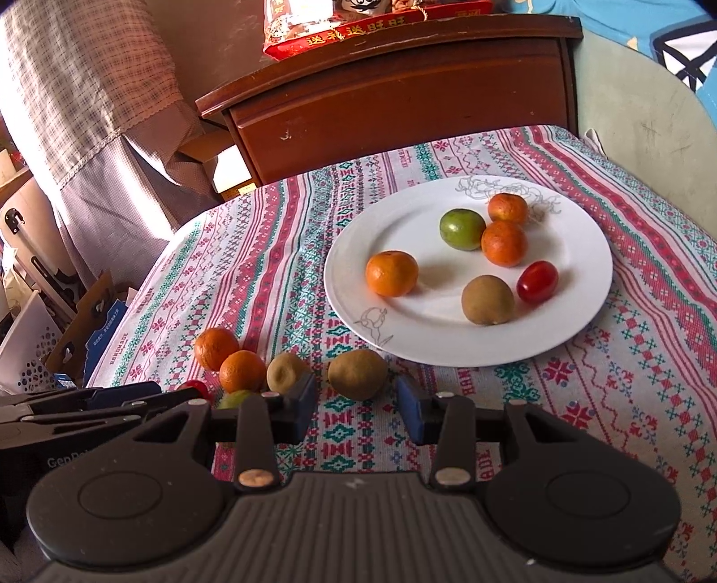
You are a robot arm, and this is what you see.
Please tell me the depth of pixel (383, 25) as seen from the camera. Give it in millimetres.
422 mm, roughly.
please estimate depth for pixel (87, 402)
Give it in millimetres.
Somewhere near 153 mm.
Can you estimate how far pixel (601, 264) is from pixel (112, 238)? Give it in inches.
I get 28.7 in.
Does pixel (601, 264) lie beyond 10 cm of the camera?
Yes.
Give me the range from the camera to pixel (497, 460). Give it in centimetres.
12.5 cm from the camera.
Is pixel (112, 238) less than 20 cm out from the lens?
No.
